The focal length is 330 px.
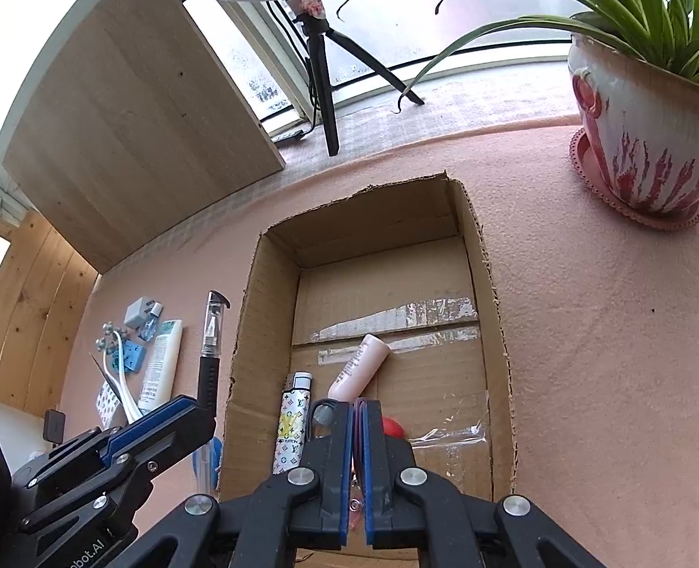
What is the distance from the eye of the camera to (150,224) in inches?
20.72

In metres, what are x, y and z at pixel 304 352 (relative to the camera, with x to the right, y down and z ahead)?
(-0.037, 0.056, 0.266)

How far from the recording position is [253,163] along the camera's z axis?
0.44 m

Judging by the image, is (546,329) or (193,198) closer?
(546,329)

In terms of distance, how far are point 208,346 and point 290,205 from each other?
0.27m

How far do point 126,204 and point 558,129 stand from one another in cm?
66.2

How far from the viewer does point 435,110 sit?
385 millimetres

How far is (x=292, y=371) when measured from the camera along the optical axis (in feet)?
0.86

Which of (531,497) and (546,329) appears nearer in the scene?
(531,497)

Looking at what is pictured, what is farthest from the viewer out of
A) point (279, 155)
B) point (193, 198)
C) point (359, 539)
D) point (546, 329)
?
point (193, 198)

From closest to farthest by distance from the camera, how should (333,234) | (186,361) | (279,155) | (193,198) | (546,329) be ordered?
(546,329) < (333,234) < (186,361) < (279,155) < (193,198)

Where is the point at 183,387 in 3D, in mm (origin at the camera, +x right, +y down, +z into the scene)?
(-184, 108, 316)

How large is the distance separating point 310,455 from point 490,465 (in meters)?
0.14

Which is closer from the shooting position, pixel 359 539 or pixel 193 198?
pixel 359 539

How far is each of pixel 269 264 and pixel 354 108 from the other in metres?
0.33

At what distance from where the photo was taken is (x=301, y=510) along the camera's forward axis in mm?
63

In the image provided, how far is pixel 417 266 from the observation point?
0.26m

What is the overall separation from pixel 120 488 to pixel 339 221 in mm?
233

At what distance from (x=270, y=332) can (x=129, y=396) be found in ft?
0.68

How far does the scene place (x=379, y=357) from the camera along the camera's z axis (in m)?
0.22

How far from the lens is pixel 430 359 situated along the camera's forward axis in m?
0.22

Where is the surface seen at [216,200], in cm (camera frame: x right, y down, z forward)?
(-21.2, -13.9, 49.0)

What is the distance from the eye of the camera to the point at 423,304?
241mm
